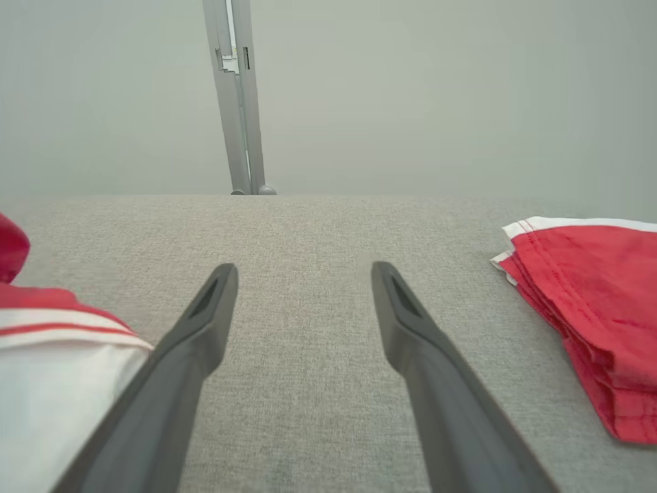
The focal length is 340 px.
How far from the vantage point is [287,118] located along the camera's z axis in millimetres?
639

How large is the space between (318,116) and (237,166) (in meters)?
0.194

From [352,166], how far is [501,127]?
276 millimetres

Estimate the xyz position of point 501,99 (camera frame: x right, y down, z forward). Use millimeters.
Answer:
(301, -256, 614)

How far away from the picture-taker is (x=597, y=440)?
0.174 metres

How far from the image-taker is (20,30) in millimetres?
533

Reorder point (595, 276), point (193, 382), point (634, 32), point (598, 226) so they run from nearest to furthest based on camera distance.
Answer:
point (193, 382)
point (595, 276)
point (598, 226)
point (634, 32)

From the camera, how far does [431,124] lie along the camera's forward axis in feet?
2.105

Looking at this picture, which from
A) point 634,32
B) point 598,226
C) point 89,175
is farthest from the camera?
point 89,175

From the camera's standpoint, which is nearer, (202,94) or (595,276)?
(595,276)

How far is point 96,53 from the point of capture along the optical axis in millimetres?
559

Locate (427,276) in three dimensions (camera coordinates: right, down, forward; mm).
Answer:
(75, 23, 269)

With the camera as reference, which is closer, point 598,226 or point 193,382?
point 193,382

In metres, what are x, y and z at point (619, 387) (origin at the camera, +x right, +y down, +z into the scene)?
(0.142, 0.069, 0.175)

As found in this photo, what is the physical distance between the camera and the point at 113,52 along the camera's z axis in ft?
1.836

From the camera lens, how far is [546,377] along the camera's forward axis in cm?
20.1

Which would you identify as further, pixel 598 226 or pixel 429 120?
pixel 429 120

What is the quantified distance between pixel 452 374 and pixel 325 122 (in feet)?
2.064

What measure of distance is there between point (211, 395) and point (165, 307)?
0.079 metres

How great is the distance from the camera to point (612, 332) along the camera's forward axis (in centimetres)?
19.2

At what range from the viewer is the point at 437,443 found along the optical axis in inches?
2.60

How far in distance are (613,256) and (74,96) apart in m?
0.833

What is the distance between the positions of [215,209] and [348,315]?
0.212 m
